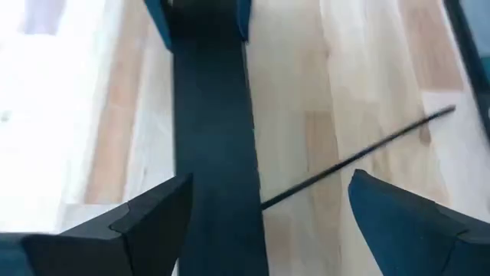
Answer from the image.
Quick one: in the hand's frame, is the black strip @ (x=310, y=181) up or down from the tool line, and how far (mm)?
46 down
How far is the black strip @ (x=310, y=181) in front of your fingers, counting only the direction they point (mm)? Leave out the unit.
83
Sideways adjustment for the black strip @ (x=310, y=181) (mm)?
42 to the right
